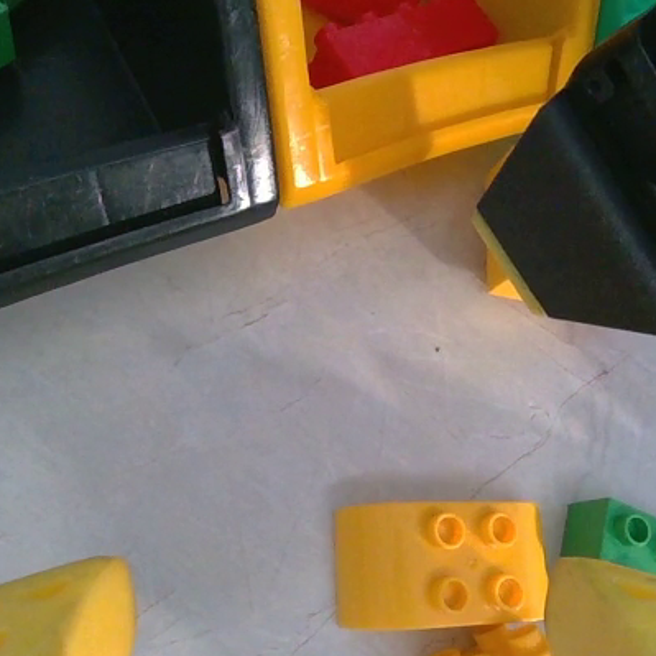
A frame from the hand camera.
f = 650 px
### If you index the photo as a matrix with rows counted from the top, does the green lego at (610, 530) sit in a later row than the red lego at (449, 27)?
Yes.

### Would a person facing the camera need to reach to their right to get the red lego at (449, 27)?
No.

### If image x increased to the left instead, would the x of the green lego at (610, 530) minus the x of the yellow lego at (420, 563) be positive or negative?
Negative.

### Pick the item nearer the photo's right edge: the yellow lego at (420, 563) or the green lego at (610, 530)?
The green lego.

